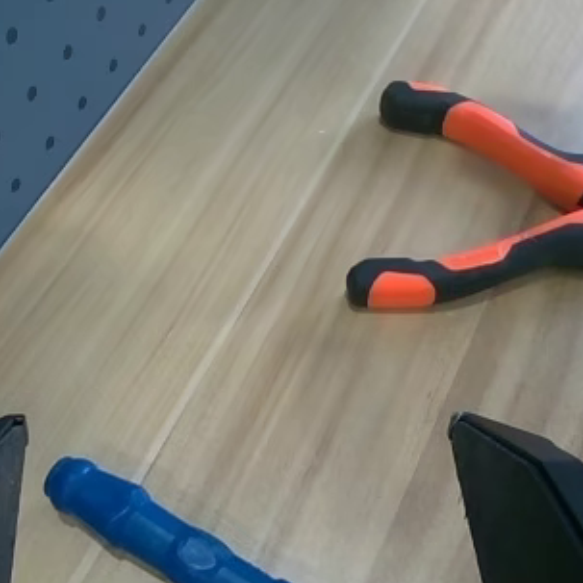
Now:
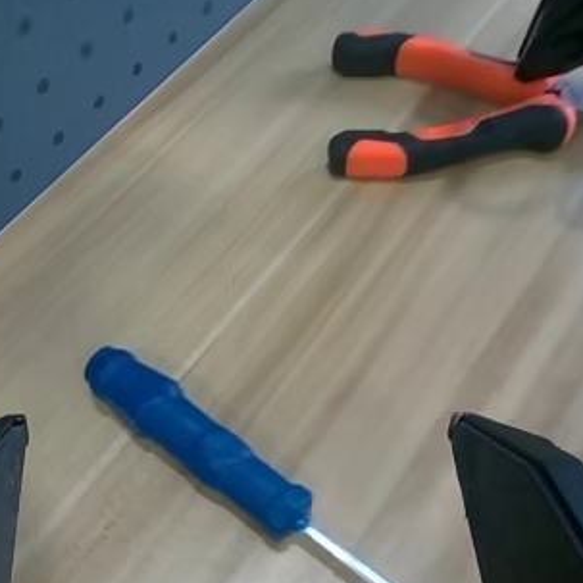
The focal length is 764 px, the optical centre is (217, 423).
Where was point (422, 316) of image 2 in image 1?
[380, 373]
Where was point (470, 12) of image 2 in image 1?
[383, 39]
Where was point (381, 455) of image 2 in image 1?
[360, 528]
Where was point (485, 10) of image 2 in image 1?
[398, 35]
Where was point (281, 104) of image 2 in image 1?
[206, 163]
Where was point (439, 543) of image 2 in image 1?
out of view
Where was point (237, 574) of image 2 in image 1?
out of view
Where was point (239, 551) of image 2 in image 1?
out of view
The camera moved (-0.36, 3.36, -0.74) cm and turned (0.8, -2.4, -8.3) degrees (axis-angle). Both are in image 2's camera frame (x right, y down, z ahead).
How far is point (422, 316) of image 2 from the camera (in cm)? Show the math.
In image 1: (380, 373)
Lens distortion: small
With the camera's turn undone = (380, 373) rotated by (-0.8, 2.4, 8.3) degrees = (418, 410)
Shift in y = 410 - 316 = 94 px
Pixels from centre = 410 - 423 = -13 px
Depth = (focal length × move down - pixels from centre × move ahead) / shift = (764 × 3.36 - (-13) × (-0.74)) / 94 = (2567.04 - 9.62) / 94 = 2557.42 / 94 = 27.2 cm
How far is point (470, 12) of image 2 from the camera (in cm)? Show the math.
In image 1: (383, 39)
Lens distortion: small
With the camera's turn undone = (383, 39) rotated by (-0.8, 2.4, 8.3) degrees = (469, 78)
Shift in y = 78 - 12 = 66 px
Pixels from centre = 78 - 423 = -345 px
Depth = (focal length × move down - pixels from centre × move ahead) / shift = (764 × 3.36 - (-345) × (-0.74)) / 66 = (2567.04 - 255.3) / 66 = 2311.74 / 66 = 35.0 cm
